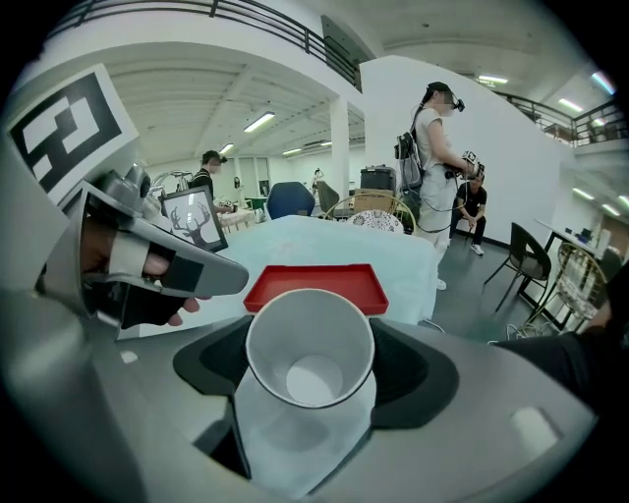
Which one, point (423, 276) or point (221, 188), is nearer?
point (423, 276)

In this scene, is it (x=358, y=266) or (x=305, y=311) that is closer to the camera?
(x=305, y=311)

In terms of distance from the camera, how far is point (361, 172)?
7.468 feet

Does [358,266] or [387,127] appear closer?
[358,266]

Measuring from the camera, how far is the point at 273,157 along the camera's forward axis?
463.2 cm

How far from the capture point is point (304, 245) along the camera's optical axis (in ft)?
1.309

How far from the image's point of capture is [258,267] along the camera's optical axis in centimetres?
30.8

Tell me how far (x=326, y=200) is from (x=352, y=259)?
139.8cm

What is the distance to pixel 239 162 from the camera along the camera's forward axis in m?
4.441

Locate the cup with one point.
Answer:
(309, 354)

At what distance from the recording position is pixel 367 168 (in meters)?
2.167

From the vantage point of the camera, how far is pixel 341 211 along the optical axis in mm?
1763

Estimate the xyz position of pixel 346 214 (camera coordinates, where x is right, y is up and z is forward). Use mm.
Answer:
(406, 404, 1725)

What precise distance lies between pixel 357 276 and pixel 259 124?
380.2cm

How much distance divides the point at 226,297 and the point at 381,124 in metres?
3.470

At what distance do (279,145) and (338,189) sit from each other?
357.2 centimetres

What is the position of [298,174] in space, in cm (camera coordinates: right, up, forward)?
(-49.8, 263.1, 494.4)

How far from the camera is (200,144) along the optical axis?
11.232 ft
